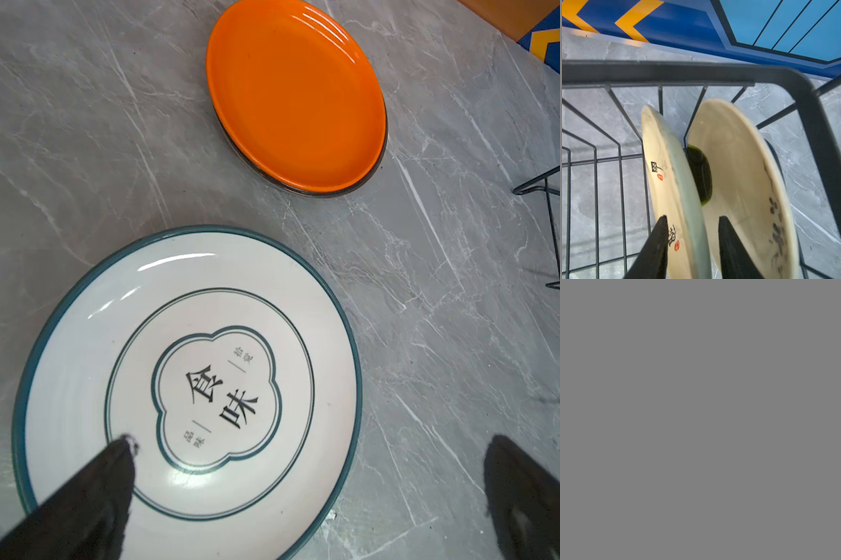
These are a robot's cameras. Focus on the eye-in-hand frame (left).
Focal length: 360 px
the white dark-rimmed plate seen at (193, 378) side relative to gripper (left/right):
left
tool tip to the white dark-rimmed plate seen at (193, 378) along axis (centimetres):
9.4
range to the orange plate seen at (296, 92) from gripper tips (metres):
0.265
